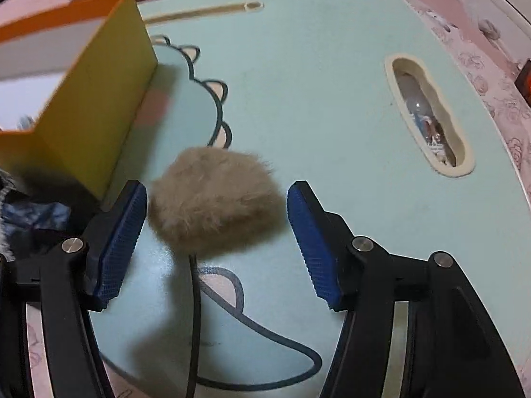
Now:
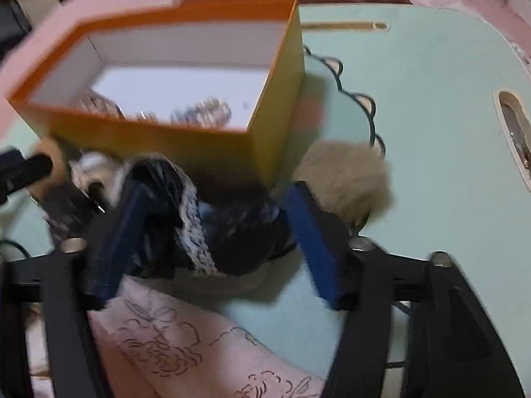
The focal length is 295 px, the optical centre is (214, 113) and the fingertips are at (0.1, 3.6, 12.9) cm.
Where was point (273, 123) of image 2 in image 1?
[93, 120]
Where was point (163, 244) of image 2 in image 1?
out of view
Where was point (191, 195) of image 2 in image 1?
[1, 197]
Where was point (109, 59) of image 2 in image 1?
out of view
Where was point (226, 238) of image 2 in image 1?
[22, 237]
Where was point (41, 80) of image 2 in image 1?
out of view
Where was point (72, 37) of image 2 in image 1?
out of view
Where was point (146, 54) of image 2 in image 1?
[24, 65]
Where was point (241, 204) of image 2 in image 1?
[37, 205]
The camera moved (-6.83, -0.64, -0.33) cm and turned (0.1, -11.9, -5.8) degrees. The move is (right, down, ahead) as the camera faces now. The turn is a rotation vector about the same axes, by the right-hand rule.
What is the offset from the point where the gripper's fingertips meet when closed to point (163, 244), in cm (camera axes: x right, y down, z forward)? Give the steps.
Same point in image 1: out of view, so can't triangulate
Estimated depth ~ 11.8 cm
Right of the camera ~ -2.2 cm
Down from the camera ~ 5.7 cm
Offset = (right, down, depth) - fingertips = (-2.2, 5.7, 11.8) - (0.1, 3.6, 12.9) = (-2.3, 2.1, -1.1) cm
Between the fingers? maybe
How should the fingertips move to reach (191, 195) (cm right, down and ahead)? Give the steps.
Same point in image 1: (1, 197)
Lens distortion: too large to triangulate
Estimated depth ~ 12.9 cm
Right of the camera = (x - centre x) * depth / focal length = (191 - 214) * 12.9 / 295 = -1.0 cm
Down from the camera = (y - centre y) * depth / focal length = (195 - 113) * 12.9 / 295 = 3.6 cm
Offset = (right, down, depth) - fingertips = (-1.0, 3.6, 12.9) - (0.1, 3.6, 12.9) = (-1.1, 0.0, 0.0) cm
Between the fingers? yes
